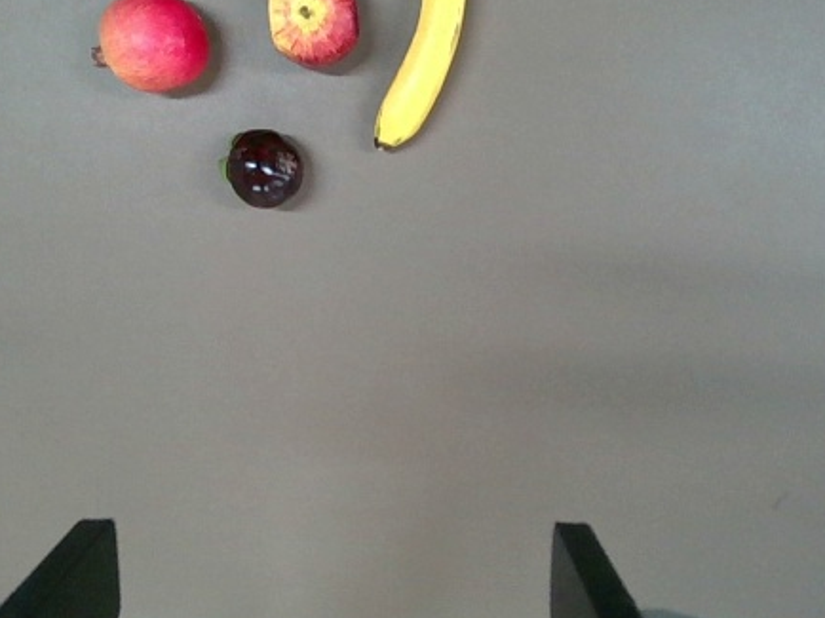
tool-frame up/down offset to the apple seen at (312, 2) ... 22.9cm up
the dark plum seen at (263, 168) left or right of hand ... Left
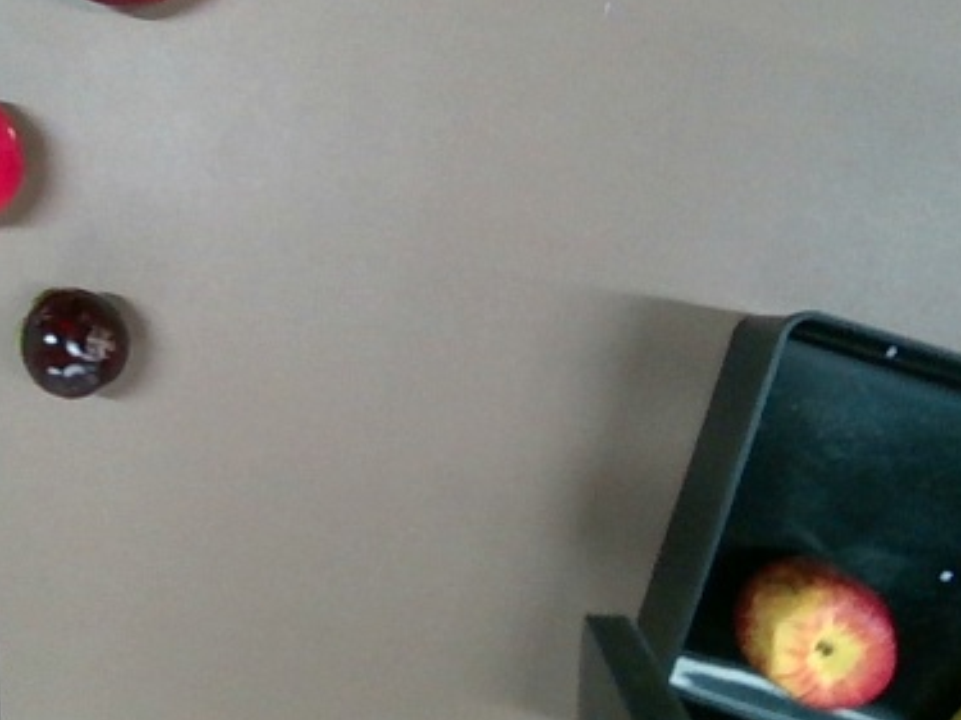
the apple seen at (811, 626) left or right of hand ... Right
